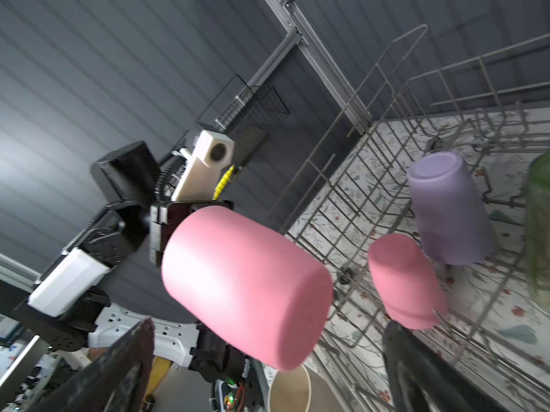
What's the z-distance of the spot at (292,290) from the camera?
12.0 centimetres
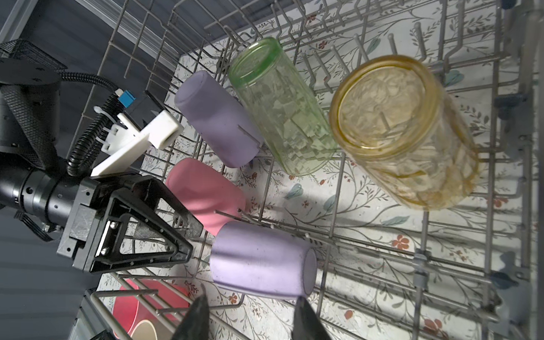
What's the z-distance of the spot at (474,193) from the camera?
23.3 centimetres
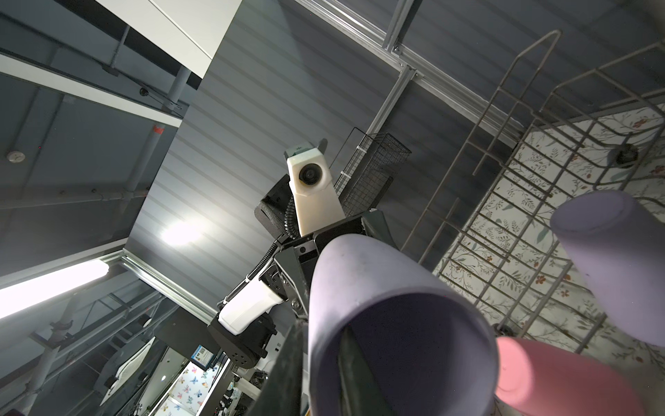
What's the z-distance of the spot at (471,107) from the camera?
70.5 centimetres
